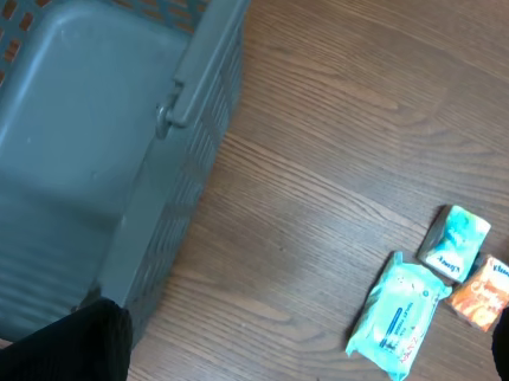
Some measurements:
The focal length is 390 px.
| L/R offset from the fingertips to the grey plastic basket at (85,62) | 250mm left |
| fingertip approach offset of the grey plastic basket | 371mm |
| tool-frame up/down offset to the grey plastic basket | 12mm up |
